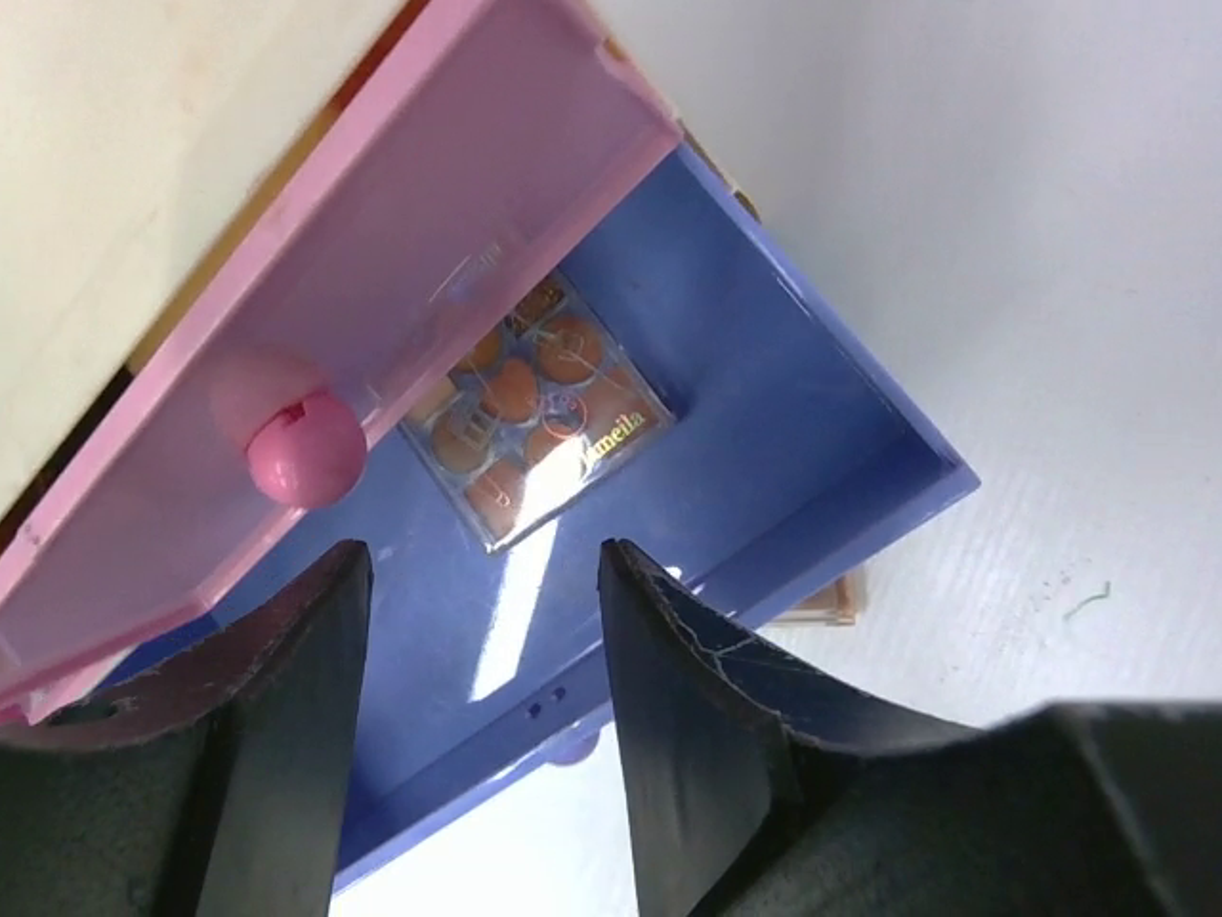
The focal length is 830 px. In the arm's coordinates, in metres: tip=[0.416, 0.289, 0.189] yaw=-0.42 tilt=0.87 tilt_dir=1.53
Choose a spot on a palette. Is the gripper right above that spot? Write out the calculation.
Palette: pixel (543, 411)
Where the gripper would land: (609, 493)
Gap right in the picture ≈ -0.019 m
Gap up in the picture ≈ 0.022 m
Picture right, in the arm's axes = (cos(yaw), sin(yaw)) = (cos(-0.42), sin(-0.42)) = (0.913, -0.408)
Picture up, in the arm's axes = (-sin(yaw), cos(yaw)) = (0.408, 0.913)
Move = gap right × picture right + gap up × picture up = -0.019 × (0.913, -0.408) + 0.022 × (0.408, 0.913) = (-0.008, 0.028) m
Goal = tip + move = (0.416, 0.289) + (-0.008, 0.028) = (0.408, 0.317) m
Length of the move = √((-0.008)² + 0.028²) = 0.029 m
Lined up (within 0.02 m)? 0.029 ≥ 0.02, so no
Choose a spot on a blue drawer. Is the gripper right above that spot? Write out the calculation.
Blue drawer: pixel (778, 367)
Where the gripper would land: (609, 493)
Gap right in the picture ≈ 0.044 m
Gap up in the picture ≈ 0.034 m
Picture right, in the arm's axes = (cos(yaw), sin(yaw)) = (cos(-0.42), sin(-0.42)) = (0.913, -0.408)
Picture up, in the arm's axes = (-sin(yaw), cos(yaw)) = (0.408, 0.913)
Move = gap right × picture right + gap up × picture up = 0.044 × (0.913, -0.408) + 0.034 × (0.408, 0.913) = (0.054, 0.013) m
Goal = tip + move = (0.416, 0.289) + (0.054, 0.013) = (0.470, 0.302) m
Length of the move = √(0.054² + 0.013²) = 0.056 m
Lined up (within 0.02 m)? 0.056 ≥ 0.02, so no
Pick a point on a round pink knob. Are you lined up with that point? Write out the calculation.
Round pink knob: pixel (306, 449)
Where the gripper would land: (609, 493)
Gap right in the picture ≈ -0.017 m
Gap up in the picture ≈ 0.021 m
Picture right, in the arm's axes = (cos(yaw), sin(yaw)) = (cos(-0.42), sin(-0.42)) = (0.913, -0.408)
Picture up, in the arm's axes = (-sin(yaw), cos(yaw)) = (0.408, 0.913)
Move = gap right × picture right + gap up × picture up = -0.017 × (0.913, -0.408) + 0.021 × (0.408, 0.913) = (-0.007, 0.026) m
Goal = tip + move = (0.416, 0.289) + (-0.007, 0.026) = (0.409, 0.315) m
Length of the move = √((-0.007)² + 0.026²) = 0.027 m
Lined up (within 0.02 m)? 0.027 ≥ 0.02, so no
